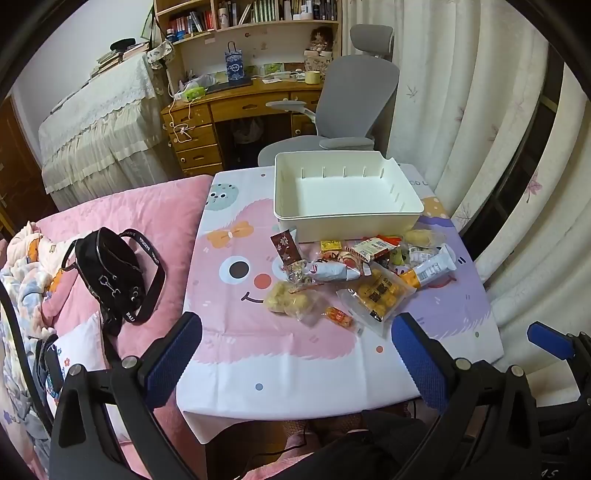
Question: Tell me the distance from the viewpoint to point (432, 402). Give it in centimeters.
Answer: Approx. 6 cm

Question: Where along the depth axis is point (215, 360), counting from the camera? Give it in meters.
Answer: Approx. 0.35 m

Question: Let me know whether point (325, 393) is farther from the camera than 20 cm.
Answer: Yep

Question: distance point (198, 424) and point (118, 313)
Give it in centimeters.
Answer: Approx. 41 cm

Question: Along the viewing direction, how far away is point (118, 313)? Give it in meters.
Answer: Approx. 0.50 m

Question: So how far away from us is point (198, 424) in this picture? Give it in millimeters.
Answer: Approx. 300 mm

